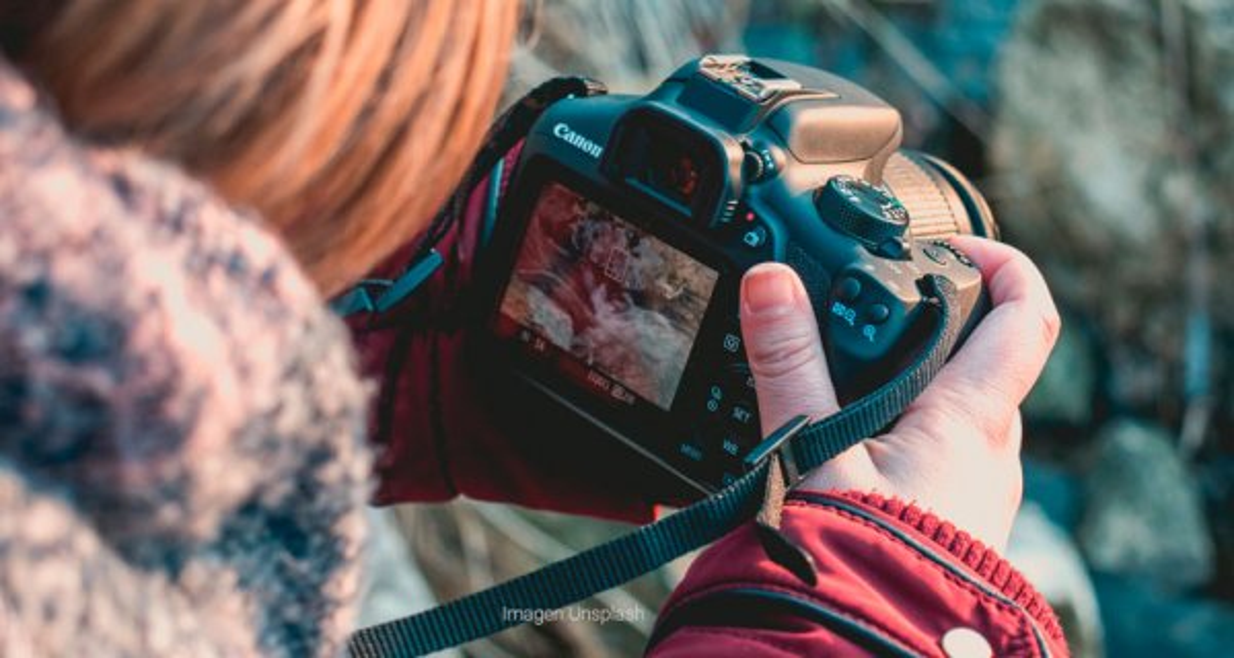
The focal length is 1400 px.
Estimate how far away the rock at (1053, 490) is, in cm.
224.4
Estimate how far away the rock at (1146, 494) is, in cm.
217.0
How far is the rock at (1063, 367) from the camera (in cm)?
230.5
